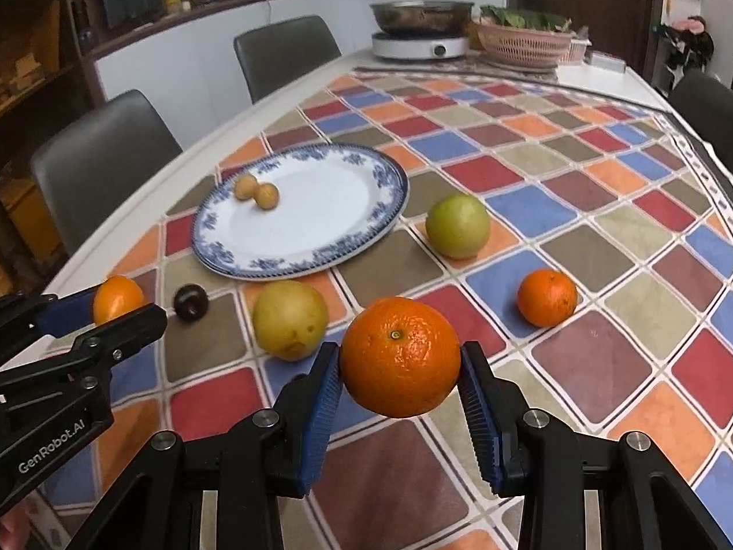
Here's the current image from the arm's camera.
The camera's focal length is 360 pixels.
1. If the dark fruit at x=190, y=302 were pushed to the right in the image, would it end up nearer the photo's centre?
yes
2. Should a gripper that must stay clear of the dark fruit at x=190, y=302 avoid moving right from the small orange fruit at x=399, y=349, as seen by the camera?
no
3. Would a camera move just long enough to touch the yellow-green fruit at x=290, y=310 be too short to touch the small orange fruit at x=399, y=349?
no
